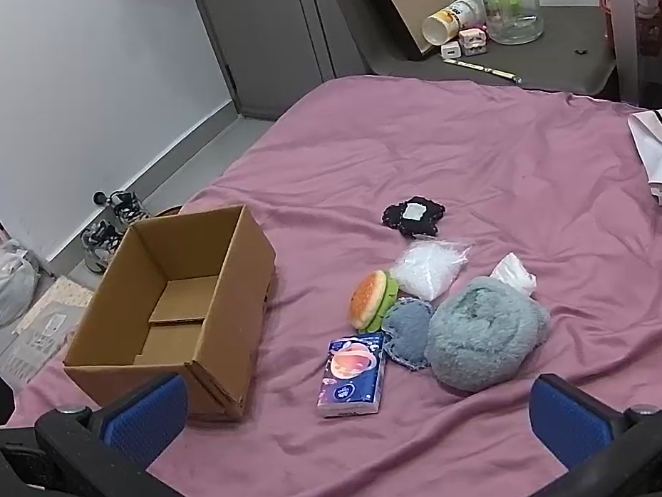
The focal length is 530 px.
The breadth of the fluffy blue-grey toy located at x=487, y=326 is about 79 millimetres.
